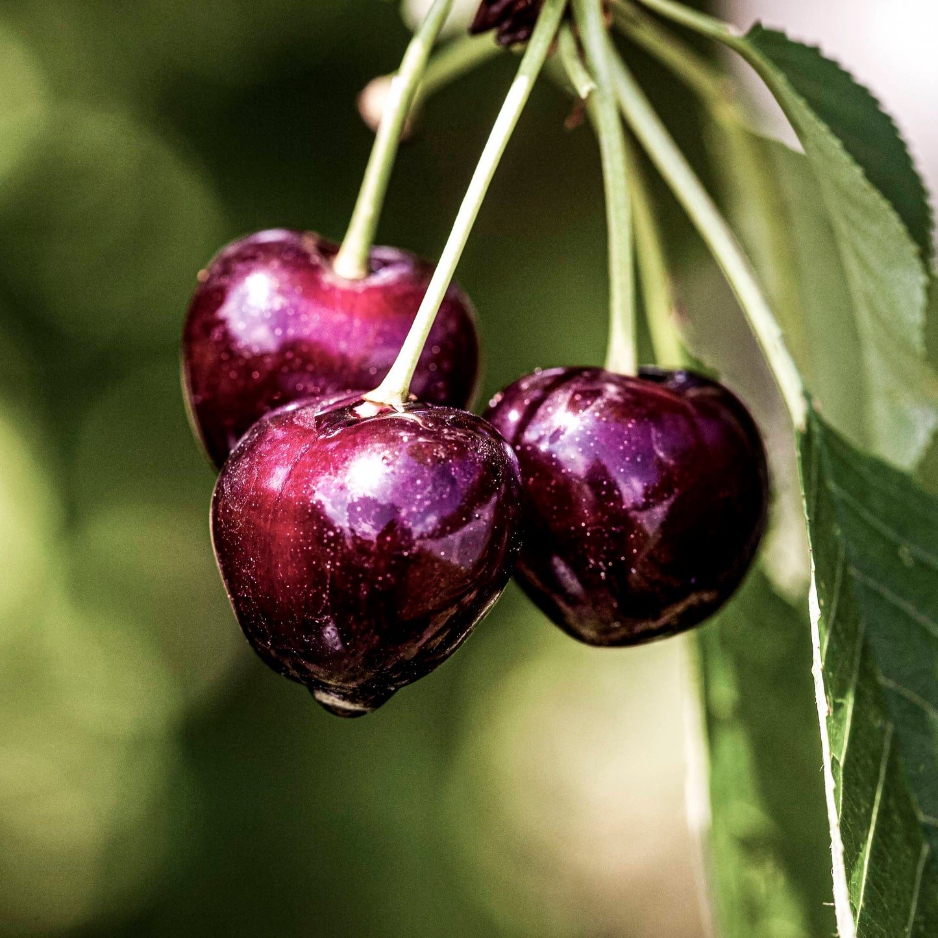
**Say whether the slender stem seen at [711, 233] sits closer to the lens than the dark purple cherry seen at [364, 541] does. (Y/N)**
N.

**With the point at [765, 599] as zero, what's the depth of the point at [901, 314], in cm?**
-3.1

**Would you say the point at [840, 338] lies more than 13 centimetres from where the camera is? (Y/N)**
Y.

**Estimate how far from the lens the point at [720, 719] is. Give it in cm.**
17.3

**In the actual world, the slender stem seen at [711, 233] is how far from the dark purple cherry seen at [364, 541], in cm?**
4.4

